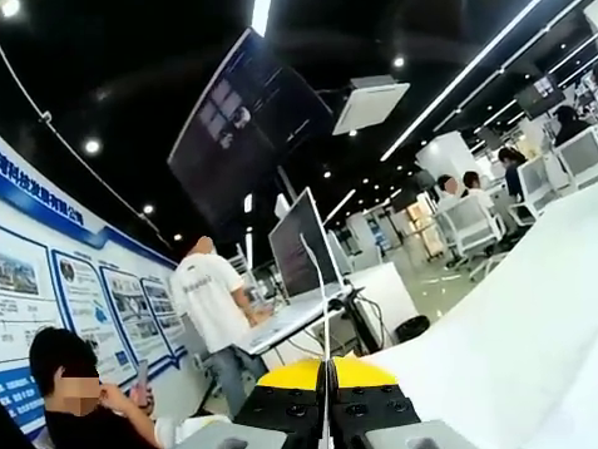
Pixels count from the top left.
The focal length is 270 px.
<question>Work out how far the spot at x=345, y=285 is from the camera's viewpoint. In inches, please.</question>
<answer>It's roughly 22.3 inches from the lens.</answer>
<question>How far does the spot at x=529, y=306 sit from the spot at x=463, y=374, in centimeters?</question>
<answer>Approximately 16.1 centimeters.</answer>
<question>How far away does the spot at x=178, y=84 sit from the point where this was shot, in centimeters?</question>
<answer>Roughly 207.5 centimeters.</answer>
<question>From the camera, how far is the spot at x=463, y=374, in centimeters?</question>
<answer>Close to 24.3 centimeters.</answer>
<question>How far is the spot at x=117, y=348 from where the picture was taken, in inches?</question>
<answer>65.3 inches from the camera.</answer>
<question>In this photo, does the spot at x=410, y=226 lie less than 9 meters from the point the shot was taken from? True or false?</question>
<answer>true</answer>
